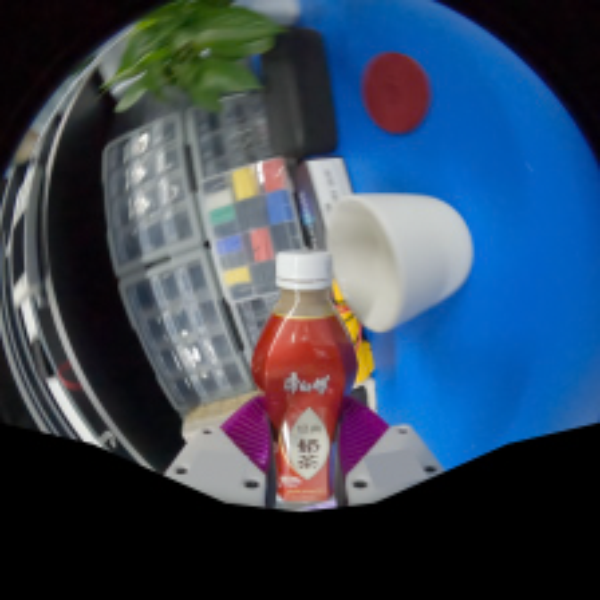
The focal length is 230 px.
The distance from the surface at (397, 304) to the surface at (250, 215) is 25.9 cm.
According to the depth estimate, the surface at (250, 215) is 31.2 cm from the camera.
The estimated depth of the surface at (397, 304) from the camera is 12.0 cm.
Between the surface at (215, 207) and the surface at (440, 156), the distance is 29.4 cm.
